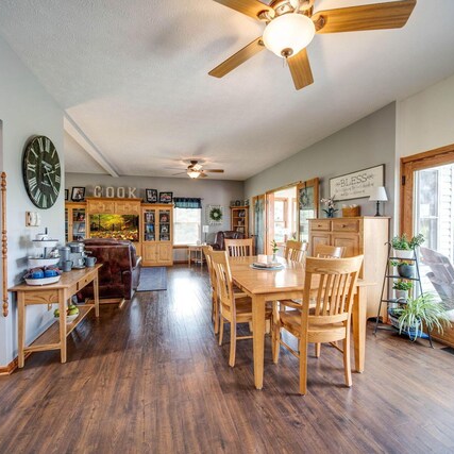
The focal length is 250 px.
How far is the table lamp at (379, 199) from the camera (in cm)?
303.5
